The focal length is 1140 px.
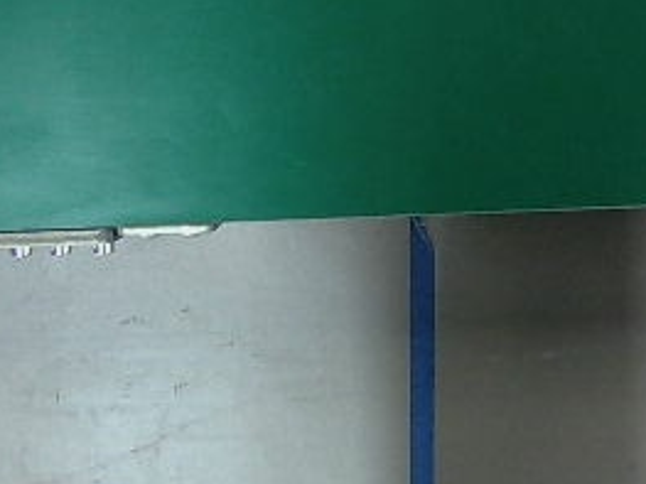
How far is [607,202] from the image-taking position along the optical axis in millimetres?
383

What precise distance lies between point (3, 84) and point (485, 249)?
0.194m

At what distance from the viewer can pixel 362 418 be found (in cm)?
46.8

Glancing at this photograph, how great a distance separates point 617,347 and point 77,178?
0.741 ft

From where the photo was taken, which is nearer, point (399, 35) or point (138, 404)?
point (399, 35)

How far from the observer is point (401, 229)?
45.7 centimetres

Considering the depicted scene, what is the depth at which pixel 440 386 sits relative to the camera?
46.5 centimetres

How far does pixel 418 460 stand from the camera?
470mm

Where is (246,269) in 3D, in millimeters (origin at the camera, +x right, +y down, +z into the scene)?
(-31, 11, 460)

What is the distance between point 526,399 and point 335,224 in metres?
0.107

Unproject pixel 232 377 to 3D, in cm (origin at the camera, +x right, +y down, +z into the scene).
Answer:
(-3.7, 5.6, 46.7)

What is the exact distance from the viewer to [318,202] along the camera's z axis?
15.16 inches

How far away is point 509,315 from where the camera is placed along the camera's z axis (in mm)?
461

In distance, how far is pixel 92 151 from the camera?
386 millimetres

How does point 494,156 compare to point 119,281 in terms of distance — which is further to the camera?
point 119,281

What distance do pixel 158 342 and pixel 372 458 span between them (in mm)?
101

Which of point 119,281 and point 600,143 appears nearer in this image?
point 600,143

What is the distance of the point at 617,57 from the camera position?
0.379m

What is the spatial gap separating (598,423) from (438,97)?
0.550ft

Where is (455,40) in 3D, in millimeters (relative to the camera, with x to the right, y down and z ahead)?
(44, -66, 379)

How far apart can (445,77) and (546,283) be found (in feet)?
0.384
